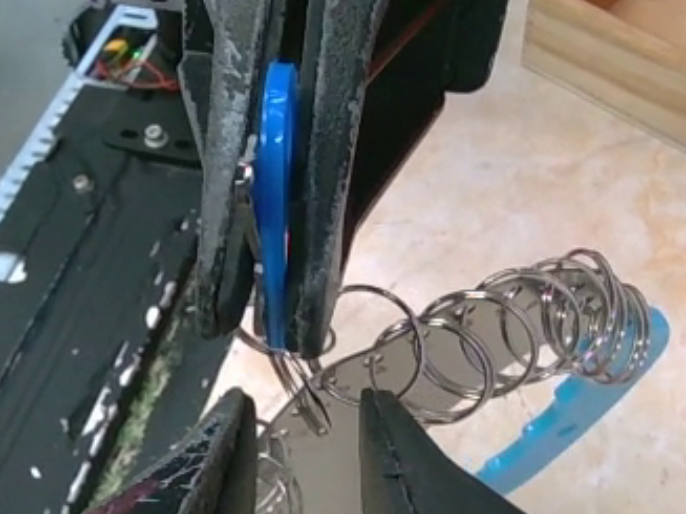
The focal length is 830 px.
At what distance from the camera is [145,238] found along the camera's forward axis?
1.480 feet

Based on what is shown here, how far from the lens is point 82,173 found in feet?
1.559

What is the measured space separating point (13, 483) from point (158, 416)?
0.074 metres

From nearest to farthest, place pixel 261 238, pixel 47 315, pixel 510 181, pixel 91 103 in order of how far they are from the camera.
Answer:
pixel 261 238, pixel 47 315, pixel 510 181, pixel 91 103

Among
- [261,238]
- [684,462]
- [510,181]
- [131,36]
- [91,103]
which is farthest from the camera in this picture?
[131,36]

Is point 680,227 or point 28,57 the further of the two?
point 28,57

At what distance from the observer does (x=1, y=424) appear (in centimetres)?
38.9

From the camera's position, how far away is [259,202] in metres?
0.090

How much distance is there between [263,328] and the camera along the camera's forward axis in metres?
0.106

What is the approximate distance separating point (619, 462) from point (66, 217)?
0.315 meters

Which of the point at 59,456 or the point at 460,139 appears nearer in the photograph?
the point at 59,456

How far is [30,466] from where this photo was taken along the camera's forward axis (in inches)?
14.87

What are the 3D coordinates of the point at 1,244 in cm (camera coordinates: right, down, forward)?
(-18.8, -0.7, 44.9)

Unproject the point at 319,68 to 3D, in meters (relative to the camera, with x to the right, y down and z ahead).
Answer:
(-0.003, -0.023, 0.103)

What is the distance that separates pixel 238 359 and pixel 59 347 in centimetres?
9.3

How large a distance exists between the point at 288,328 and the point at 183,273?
0.347m

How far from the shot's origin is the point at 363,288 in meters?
0.421

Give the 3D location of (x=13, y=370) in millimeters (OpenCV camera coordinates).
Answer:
(-164, 57, 405)

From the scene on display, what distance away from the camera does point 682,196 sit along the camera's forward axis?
17.61 inches

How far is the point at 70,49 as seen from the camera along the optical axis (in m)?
0.541

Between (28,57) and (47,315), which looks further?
(28,57)

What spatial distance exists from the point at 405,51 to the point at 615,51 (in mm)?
338
